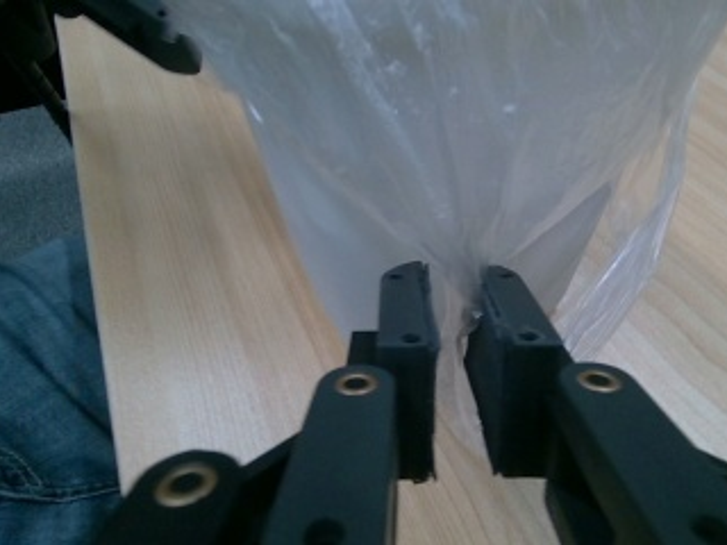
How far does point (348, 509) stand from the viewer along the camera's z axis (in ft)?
0.164

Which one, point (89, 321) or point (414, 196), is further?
point (89, 321)

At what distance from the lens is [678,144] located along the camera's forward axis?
0.888 feet

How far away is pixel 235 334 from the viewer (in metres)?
0.223

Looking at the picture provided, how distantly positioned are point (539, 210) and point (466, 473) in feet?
0.350

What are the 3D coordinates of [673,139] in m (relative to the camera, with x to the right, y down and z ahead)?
(0.181, -0.078, 0.272)

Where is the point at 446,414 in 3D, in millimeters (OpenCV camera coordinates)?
(32, 54, 184)

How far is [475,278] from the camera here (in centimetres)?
11.4

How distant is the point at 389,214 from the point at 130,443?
0.147 meters

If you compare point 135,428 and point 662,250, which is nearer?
point 135,428

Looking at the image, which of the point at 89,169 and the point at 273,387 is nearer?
the point at 273,387

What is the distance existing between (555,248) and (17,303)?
0.326 metres

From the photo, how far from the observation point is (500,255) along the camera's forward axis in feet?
0.390

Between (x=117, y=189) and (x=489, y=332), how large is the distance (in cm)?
26.9

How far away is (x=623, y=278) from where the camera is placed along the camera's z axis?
21.9cm

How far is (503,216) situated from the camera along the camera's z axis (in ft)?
0.366

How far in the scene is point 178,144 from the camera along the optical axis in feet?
1.033

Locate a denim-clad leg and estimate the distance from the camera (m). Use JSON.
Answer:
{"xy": [5, 384], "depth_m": 0.298}

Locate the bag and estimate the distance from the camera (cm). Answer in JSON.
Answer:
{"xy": [460, 146], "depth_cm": 9.9}
